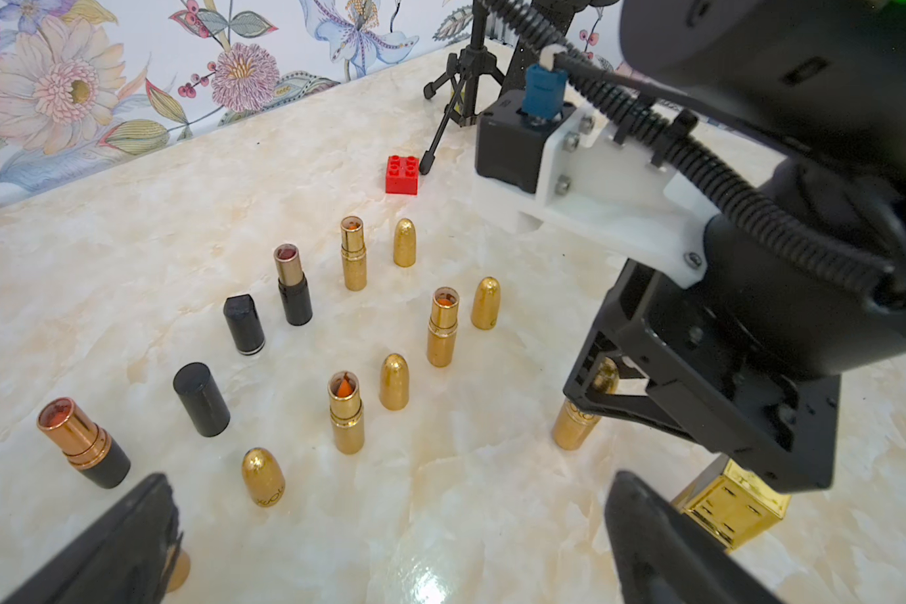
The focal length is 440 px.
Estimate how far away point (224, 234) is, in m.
0.405
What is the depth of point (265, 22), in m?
0.545
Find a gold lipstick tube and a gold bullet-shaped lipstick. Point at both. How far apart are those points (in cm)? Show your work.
Gold lipstick tube: at (352, 224), depth: about 32.9 cm
Gold bullet-shaped lipstick: at (343, 386), depth: about 23.8 cm
Gap across the image: about 8.6 cm
Depth gap = 32.9 - 23.8 = 9.1 cm
Straight-line distance = sqrt(gap across the image^2 + depth gap^2) = sqrt(8.6^2 + 9.1^2) = 12.5 cm
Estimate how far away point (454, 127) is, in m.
0.535
